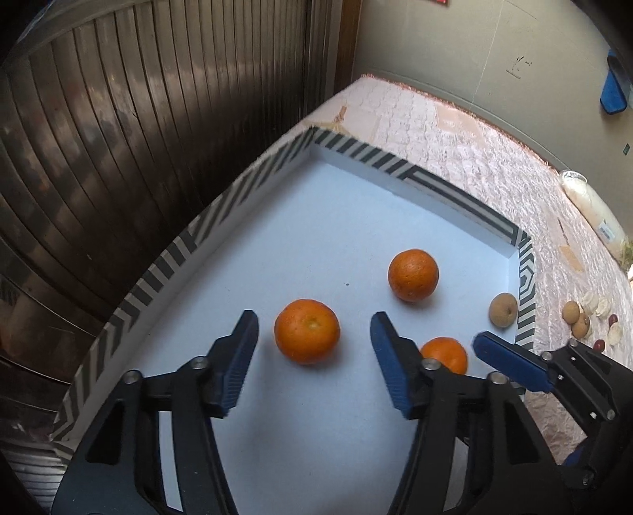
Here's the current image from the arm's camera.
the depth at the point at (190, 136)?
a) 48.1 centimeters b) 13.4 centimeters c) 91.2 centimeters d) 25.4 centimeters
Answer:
d)
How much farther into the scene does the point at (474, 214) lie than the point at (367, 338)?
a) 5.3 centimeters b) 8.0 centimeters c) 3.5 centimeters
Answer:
c)
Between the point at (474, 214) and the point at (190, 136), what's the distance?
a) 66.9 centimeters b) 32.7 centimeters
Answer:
b)
